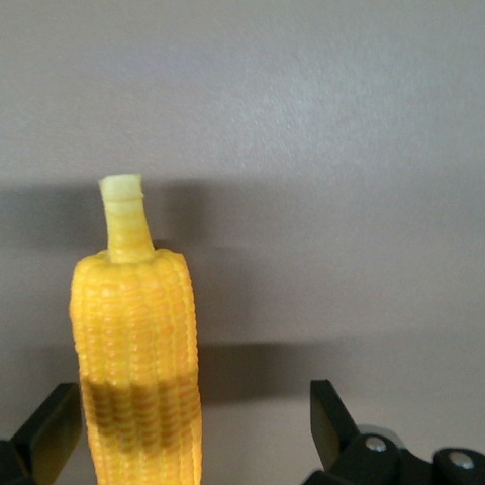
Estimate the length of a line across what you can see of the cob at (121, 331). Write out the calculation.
Actual size ≈ 4.7 cm
Opposite edges: (73, 335), (196, 327)
Size in the image = sqrt((196 - 73)^2 + (335 - 327)^2) = 123 px
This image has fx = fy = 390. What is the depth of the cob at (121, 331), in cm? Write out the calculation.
Distance from the camera = focal length * actual size / size in the image = 390 * 4.7 / 123 = 14.9 cm
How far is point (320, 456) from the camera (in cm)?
13.3
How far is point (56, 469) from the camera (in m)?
0.126
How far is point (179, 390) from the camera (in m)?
0.151
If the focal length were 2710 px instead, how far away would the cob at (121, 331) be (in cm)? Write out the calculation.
Distance from the camera = focal length * actual size / size in the image = 2710 * 4.7 / 123 = 103.6 cm
